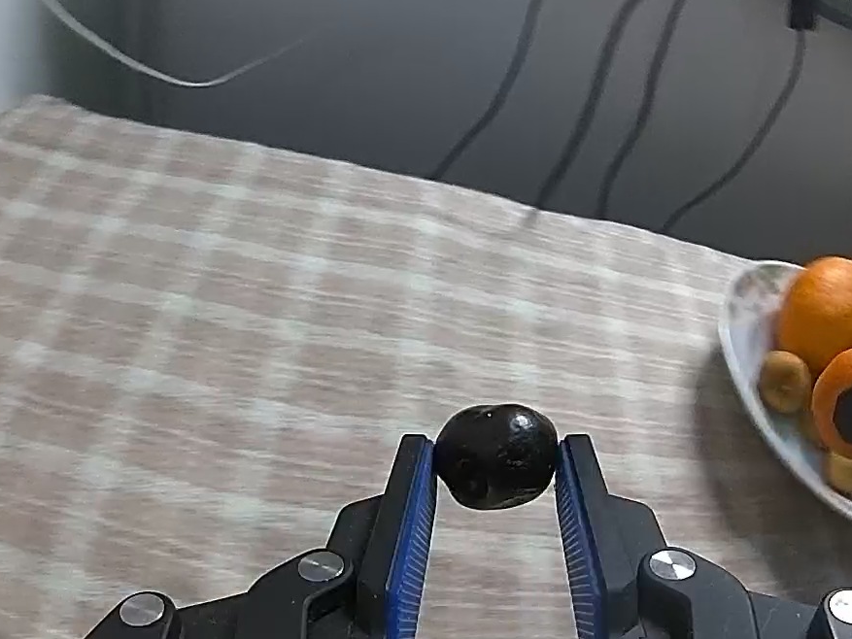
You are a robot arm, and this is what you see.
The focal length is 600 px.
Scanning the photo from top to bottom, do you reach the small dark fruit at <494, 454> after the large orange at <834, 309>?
yes
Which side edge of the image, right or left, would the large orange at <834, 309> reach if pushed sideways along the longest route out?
left
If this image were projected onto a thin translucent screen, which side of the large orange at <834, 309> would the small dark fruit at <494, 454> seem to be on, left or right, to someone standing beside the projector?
left
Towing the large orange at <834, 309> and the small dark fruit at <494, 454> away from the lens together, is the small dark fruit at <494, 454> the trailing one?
yes
